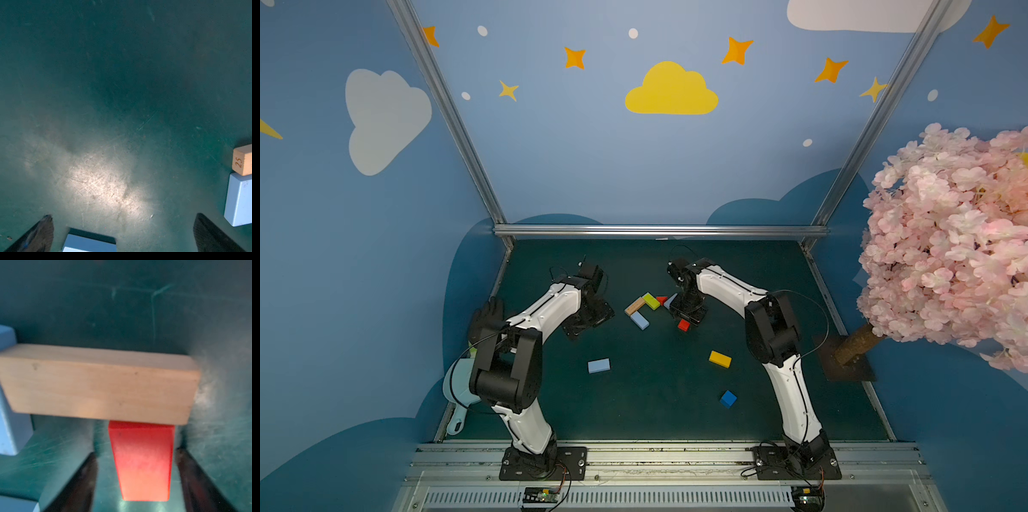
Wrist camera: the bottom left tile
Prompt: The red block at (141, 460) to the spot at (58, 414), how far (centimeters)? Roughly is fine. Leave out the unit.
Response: 5

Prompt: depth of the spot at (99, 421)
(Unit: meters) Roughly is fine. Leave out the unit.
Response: 0.09

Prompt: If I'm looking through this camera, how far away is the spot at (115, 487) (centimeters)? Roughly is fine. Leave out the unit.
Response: 11

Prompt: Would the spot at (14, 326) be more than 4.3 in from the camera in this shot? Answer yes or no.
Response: No

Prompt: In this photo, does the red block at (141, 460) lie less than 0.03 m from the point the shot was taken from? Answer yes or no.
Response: No

